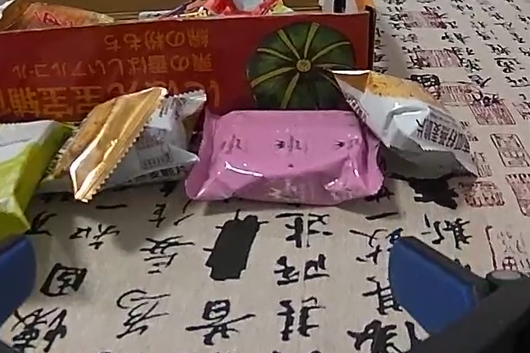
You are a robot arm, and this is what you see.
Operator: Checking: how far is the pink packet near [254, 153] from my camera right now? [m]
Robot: About 0.255 meters.
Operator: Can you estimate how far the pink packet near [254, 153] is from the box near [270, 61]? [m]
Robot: About 0.058 meters.
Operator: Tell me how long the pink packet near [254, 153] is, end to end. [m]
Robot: About 0.084 meters.
